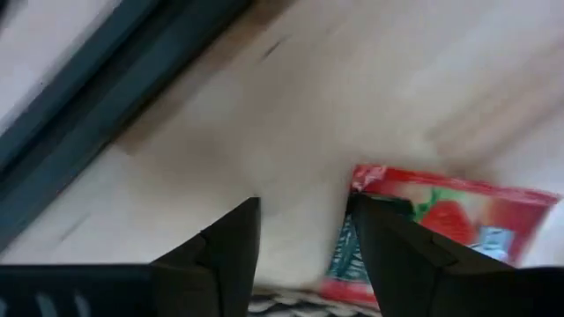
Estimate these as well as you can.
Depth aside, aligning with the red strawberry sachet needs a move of 6.8 centimetres right and 0.2 centimetres down.
